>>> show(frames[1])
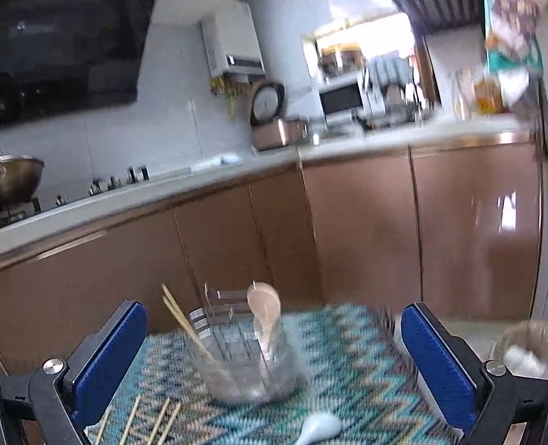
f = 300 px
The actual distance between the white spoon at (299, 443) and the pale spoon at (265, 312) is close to 183 mm.
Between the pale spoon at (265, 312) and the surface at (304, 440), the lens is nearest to the surface at (304, 440).
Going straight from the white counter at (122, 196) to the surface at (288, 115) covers 1379 mm.
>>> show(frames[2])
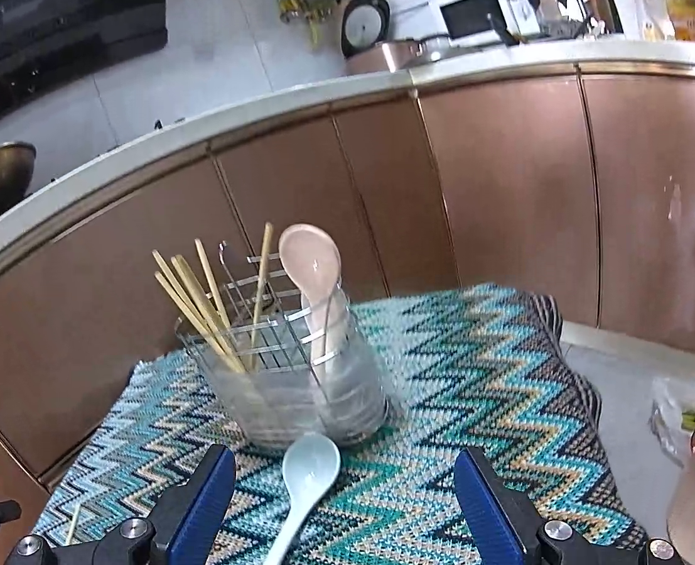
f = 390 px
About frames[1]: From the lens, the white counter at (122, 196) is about 643 mm away.
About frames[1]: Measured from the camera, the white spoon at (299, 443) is 290 mm away.
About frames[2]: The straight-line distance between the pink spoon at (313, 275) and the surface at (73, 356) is 481 mm.
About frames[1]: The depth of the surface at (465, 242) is 868 mm.
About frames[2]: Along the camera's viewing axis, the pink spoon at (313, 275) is 278 mm out.
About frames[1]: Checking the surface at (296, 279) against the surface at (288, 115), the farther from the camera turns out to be the surface at (288, 115).
